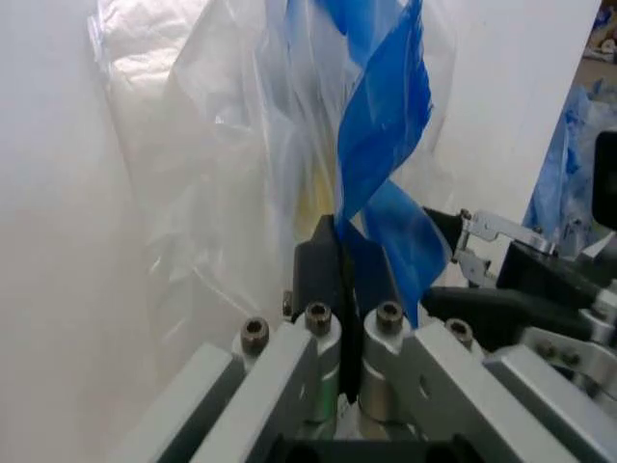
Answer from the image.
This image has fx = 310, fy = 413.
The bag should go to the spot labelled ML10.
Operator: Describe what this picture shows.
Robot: A robot gripper with dark fingers is at a clear plastic bag and a strip of blue plastic on a white surface, with another gripper to the right.
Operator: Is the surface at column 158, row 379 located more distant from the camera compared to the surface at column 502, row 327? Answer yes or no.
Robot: yes
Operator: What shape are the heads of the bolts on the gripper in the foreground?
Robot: Round
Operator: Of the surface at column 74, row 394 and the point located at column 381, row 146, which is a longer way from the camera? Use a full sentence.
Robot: Of the two, the surface at column 74, row 394 and the point located at column 381, row 146, the farther is the surface at column 74, row 394.
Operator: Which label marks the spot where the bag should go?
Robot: The bag should go to the spot labelled ML10.
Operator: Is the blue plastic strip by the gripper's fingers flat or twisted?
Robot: Twisted
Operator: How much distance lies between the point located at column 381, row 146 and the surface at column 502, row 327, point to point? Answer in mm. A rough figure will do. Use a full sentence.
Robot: In the real scene, the point located at column 381, row 146 and the surface at column 502, row 327 are separated by 91 mm, point to point.
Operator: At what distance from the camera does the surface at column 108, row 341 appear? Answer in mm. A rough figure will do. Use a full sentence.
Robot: The surface at column 108, row 341 has a depth from the camera of 282 mm.
